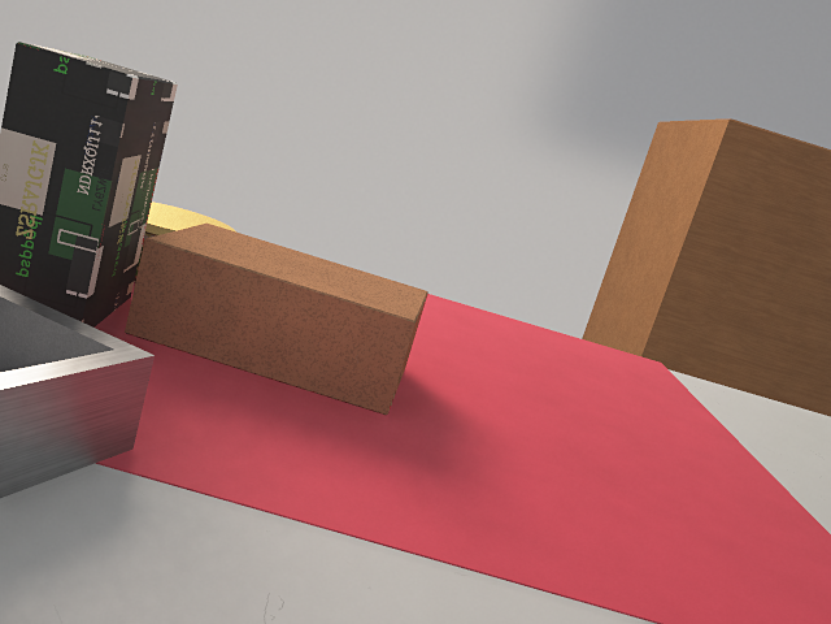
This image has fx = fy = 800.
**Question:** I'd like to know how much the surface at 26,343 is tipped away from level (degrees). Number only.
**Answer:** 90

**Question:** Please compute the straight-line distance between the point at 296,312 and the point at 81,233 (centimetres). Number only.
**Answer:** 10

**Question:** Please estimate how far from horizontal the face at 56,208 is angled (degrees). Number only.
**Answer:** 90

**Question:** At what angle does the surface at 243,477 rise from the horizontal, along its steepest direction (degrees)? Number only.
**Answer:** 0

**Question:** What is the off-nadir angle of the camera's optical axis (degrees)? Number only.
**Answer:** 78

